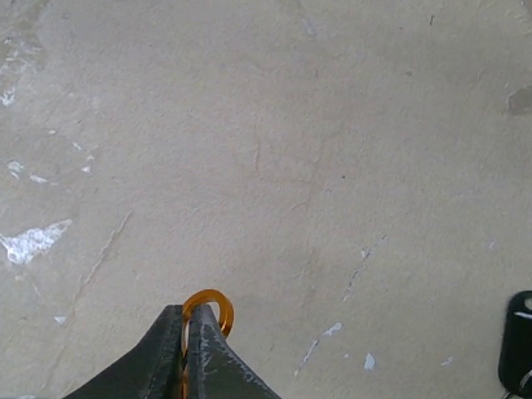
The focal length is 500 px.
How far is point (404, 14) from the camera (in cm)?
24.3
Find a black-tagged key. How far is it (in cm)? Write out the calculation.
Position in the image: (526, 368)
Opposite edges: (524, 397), (528, 291)
Size in pixels = sqrt((528 - 524)^2 + (397 - 291)^2) = 106 px
Real size ≈ 4.9 cm
Depth = focal length * real size / size in pixels = 500 * 4.9 / 106 = 23.1 cm
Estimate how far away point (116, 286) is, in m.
0.214
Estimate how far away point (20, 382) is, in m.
0.205
